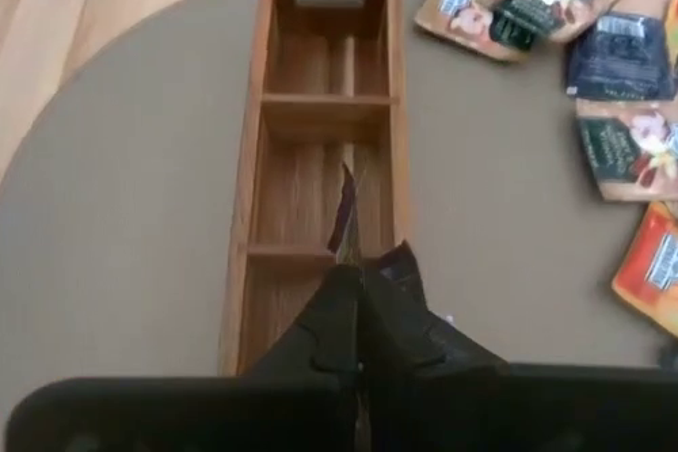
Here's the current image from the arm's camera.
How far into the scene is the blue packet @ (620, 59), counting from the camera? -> 10.9 in or so.
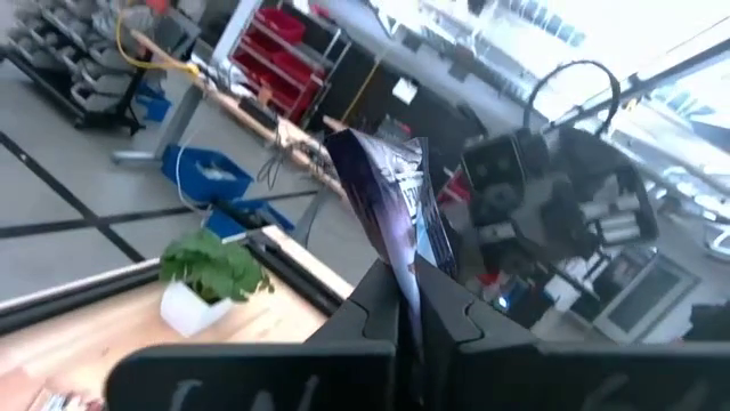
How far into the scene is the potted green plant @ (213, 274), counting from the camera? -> 17.3 in or so.
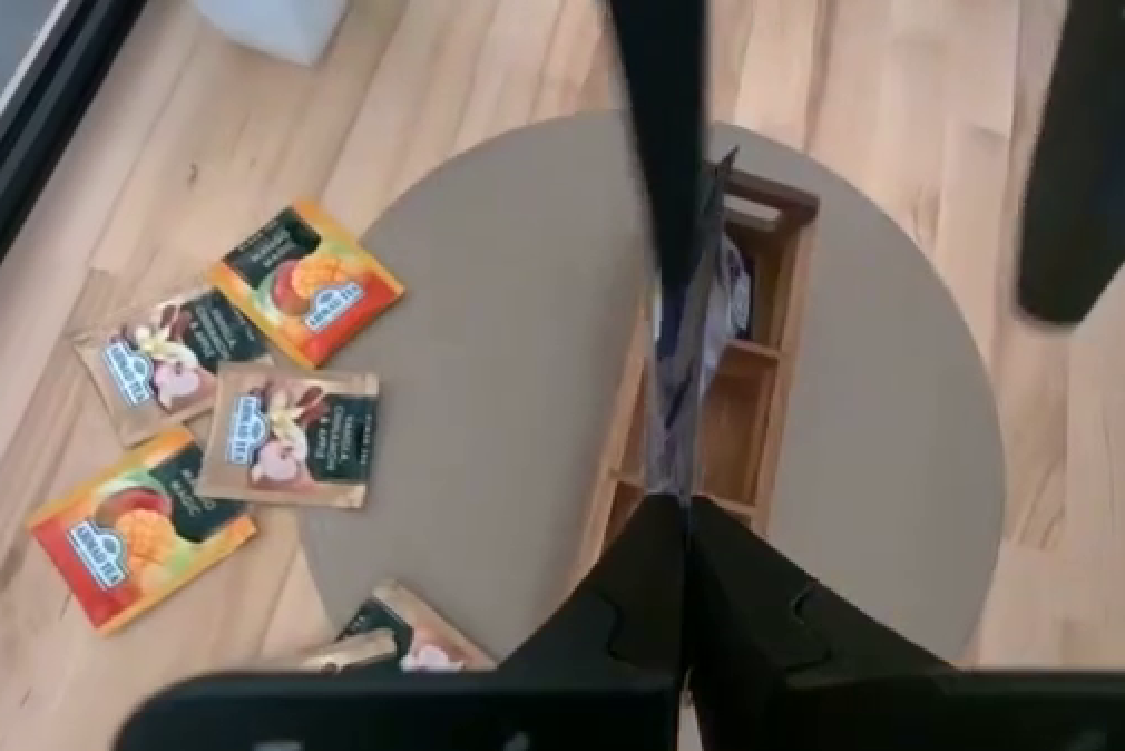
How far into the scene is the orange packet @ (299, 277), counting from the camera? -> 14.4 in or so.
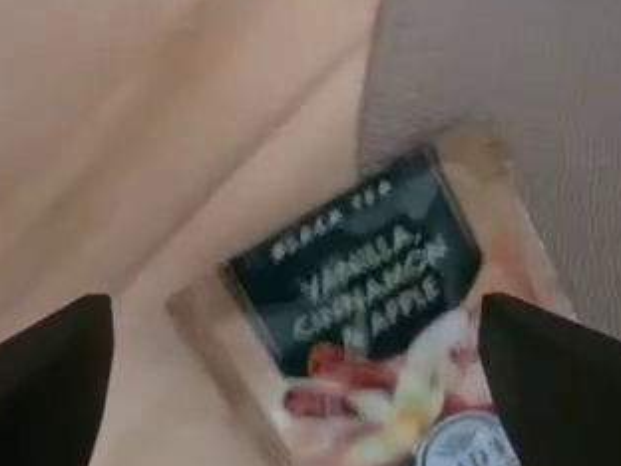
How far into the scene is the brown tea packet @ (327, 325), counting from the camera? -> 4.6 in or so.
